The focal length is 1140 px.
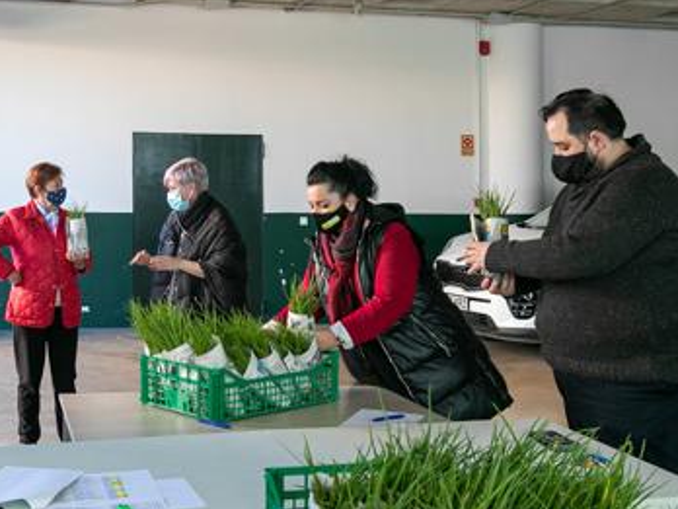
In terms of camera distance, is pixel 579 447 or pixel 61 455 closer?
pixel 579 447

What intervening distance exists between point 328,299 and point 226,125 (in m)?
8.19

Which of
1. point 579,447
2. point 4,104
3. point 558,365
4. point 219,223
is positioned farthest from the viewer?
point 4,104

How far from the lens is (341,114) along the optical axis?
1241 cm

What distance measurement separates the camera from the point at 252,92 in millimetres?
12142

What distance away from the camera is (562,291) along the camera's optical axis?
340cm

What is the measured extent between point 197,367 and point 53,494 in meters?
1.19

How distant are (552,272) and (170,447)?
118 cm

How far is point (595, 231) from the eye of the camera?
317 cm

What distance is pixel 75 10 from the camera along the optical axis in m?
11.6

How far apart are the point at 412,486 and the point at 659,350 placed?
1687mm

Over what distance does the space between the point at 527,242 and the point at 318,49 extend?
927 centimetres

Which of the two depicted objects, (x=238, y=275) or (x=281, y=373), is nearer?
(x=281, y=373)

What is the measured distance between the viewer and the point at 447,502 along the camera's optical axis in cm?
166

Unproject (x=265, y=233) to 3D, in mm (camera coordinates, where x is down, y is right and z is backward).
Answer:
(-229, -787, -12275)

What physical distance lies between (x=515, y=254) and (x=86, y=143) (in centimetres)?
898

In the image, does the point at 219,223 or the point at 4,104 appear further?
the point at 4,104

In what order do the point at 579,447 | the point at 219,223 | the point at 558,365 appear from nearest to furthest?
the point at 579,447 < the point at 558,365 < the point at 219,223

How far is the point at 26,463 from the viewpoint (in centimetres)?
268

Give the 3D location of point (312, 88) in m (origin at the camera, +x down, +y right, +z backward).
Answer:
(-1.78, -0.28, -12.33)

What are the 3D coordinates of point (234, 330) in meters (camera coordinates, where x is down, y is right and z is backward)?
(0.25, -0.34, -3.67)

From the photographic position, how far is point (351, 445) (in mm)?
2995

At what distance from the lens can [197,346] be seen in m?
3.58
